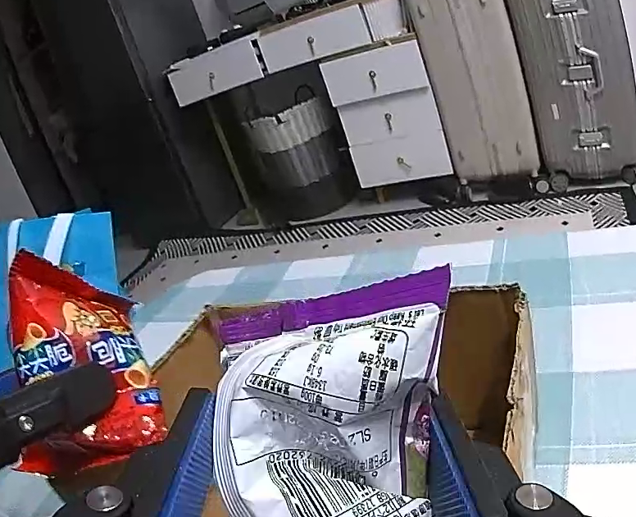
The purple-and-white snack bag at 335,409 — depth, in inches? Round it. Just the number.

5

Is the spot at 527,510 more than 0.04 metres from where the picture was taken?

yes

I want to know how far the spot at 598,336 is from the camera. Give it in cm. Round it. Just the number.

33

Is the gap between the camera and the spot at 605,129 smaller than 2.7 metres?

yes

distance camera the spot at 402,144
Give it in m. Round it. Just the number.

1.85

